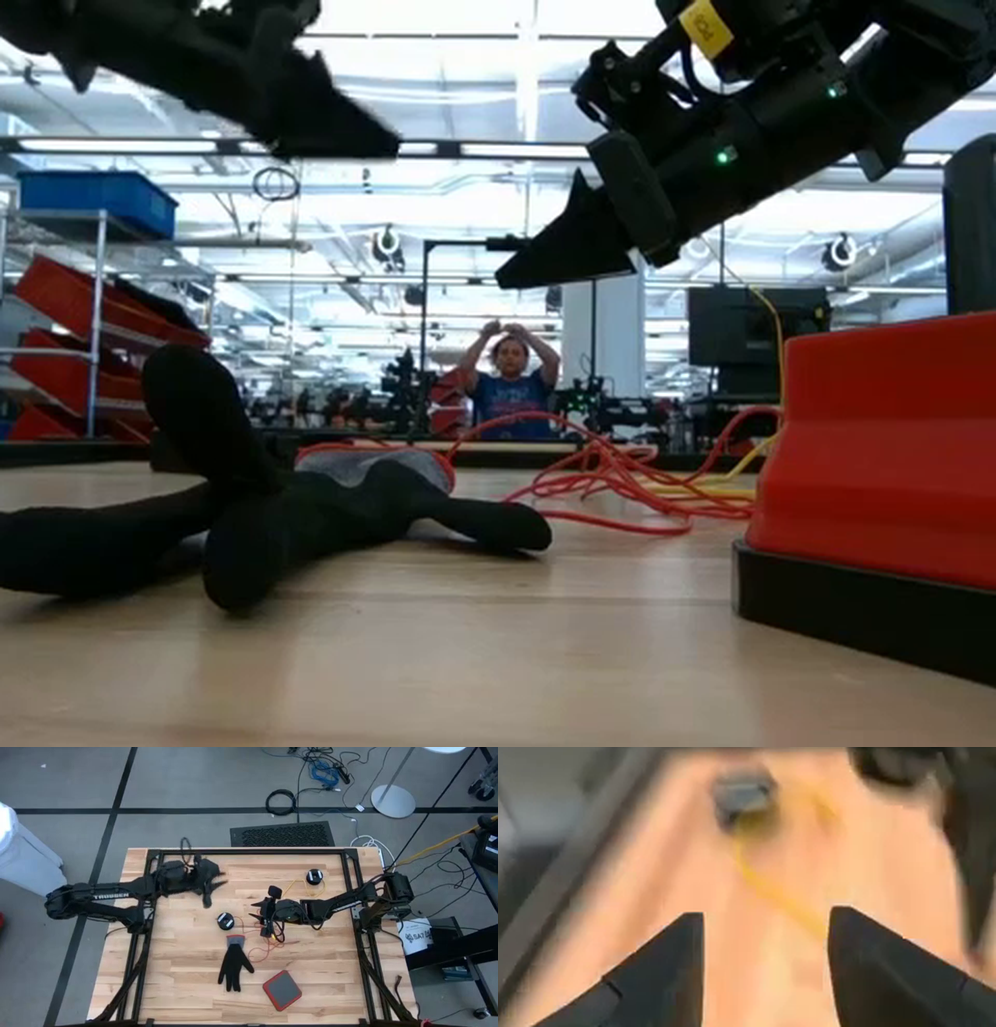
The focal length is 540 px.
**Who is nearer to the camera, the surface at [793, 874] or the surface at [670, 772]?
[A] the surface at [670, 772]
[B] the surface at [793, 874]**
[B] the surface at [793, 874]

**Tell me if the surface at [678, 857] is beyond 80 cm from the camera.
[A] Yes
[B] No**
[B] No

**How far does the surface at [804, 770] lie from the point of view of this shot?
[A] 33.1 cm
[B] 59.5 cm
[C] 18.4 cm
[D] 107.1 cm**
[B] 59.5 cm

